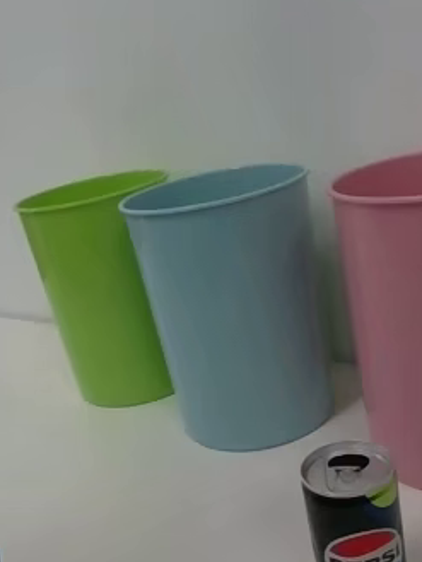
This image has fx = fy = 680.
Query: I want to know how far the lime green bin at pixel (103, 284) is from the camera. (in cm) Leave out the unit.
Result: 67.4
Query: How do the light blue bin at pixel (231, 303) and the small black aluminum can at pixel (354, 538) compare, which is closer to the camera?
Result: small black aluminum can
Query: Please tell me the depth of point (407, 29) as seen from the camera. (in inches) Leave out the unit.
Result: 21.8
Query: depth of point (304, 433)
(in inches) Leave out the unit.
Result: 23.1
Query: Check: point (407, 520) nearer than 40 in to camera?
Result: Yes.
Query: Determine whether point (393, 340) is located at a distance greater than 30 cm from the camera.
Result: Yes.
